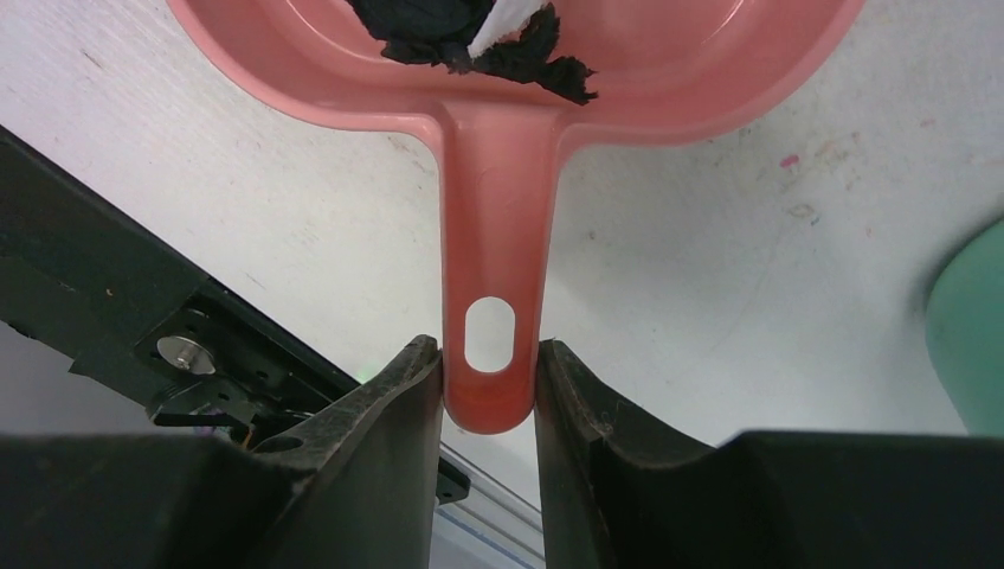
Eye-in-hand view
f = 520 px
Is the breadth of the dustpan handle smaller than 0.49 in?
no
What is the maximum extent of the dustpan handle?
approx. 3.2 in
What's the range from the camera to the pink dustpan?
approx. 5.0 in
